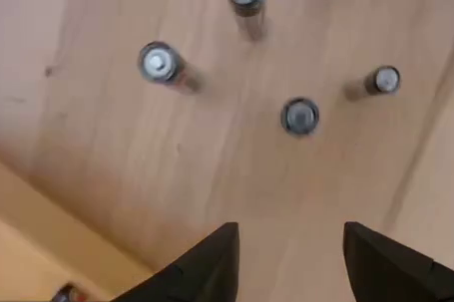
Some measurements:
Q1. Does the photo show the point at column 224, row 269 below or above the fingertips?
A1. below

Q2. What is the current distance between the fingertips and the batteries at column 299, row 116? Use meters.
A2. 0.045

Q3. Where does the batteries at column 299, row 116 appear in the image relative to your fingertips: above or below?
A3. above

